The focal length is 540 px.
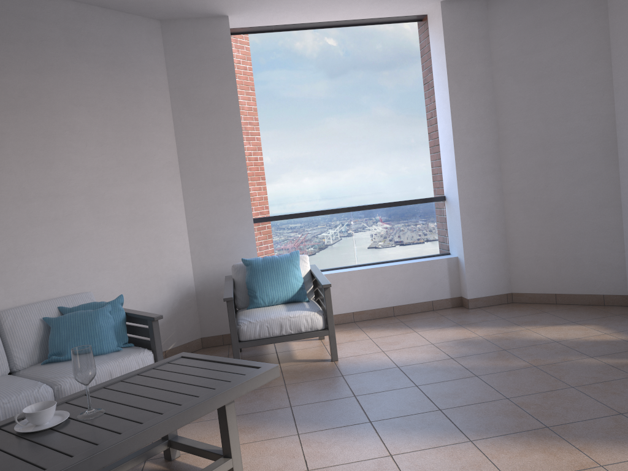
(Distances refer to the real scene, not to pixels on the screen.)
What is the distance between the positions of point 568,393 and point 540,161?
8.41 ft

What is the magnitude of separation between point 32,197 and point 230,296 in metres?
1.53

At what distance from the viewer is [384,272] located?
207 inches

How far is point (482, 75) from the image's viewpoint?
5123 millimetres

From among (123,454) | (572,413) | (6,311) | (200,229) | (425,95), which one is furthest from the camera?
(425,95)

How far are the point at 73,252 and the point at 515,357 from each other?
324 centimetres

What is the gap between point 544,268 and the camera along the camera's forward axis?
508cm

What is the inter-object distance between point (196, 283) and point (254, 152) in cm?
342

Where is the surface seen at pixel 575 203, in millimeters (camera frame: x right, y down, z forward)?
(2333, -287, 4851)

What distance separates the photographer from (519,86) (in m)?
5.01

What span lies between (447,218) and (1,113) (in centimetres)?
397

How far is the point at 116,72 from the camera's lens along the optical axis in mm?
4333

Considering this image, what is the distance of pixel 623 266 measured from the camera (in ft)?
15.4

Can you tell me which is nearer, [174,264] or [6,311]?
[6,311]

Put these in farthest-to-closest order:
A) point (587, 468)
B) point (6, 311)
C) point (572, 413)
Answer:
point (6, 311)
point (572, 413)
point (587, 468)

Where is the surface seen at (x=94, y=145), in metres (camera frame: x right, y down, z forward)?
(-1.68, -0.69, 4.15)

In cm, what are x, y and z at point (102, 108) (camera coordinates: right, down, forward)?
(-164, -98, 422)

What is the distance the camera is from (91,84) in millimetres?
4149

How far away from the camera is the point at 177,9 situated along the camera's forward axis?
448 cm

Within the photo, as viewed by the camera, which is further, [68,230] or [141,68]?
[141,68]

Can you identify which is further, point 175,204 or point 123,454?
point 175,204

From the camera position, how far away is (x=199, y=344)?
4.87m

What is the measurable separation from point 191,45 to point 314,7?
3.72ft
